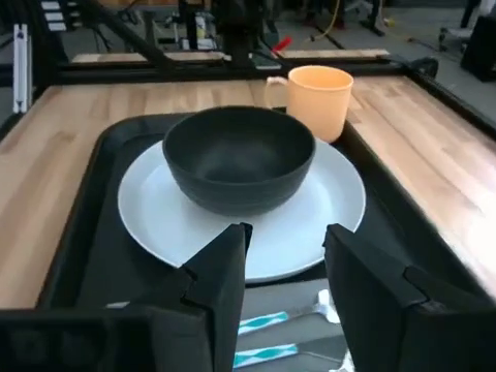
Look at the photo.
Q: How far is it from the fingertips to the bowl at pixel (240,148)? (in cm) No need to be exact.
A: around 29 centimetres
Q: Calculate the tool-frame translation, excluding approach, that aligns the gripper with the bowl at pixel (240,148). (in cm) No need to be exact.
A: left: 3 centimetres / down: 4 centimetres
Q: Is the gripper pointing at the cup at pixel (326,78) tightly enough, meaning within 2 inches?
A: nope
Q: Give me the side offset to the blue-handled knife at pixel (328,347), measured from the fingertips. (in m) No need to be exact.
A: right: 0.04 metres
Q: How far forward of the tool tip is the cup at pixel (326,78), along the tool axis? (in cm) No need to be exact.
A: around 40 centimetres
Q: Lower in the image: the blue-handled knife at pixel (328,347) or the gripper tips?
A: the blue-handled knife at pixel (328,347)
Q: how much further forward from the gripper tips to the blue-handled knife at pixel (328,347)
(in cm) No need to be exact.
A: around 9 centimetres
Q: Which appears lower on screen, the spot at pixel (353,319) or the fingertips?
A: the spot at pixel (353,319)
